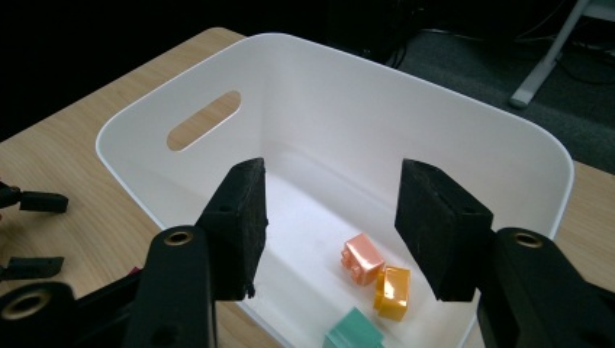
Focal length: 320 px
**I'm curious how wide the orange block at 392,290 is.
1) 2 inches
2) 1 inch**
2

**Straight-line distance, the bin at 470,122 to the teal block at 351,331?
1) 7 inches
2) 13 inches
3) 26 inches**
1

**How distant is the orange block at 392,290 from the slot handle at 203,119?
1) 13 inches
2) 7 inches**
1

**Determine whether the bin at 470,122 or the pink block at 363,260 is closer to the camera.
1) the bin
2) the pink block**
1

